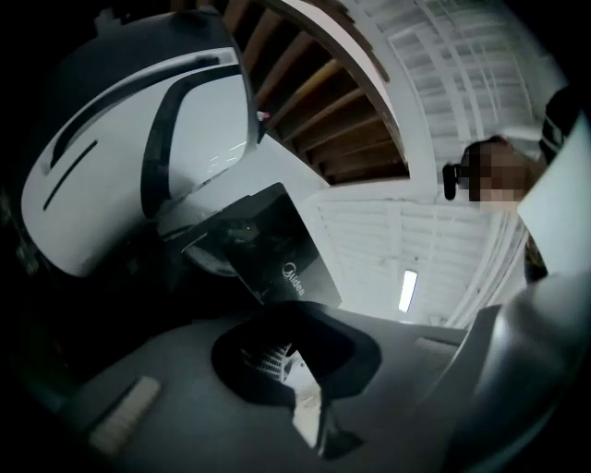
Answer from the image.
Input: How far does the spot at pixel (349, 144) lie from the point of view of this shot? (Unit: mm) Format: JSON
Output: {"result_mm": 1355}
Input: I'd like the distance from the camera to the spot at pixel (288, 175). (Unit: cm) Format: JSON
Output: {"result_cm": 193.5}
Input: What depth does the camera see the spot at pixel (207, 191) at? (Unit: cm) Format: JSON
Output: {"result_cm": 143.7}
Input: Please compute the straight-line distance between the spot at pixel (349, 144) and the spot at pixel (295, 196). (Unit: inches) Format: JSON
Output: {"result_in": 41.4}
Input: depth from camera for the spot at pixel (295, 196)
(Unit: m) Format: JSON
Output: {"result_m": 2.100}
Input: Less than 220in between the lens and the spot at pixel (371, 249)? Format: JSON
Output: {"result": true}
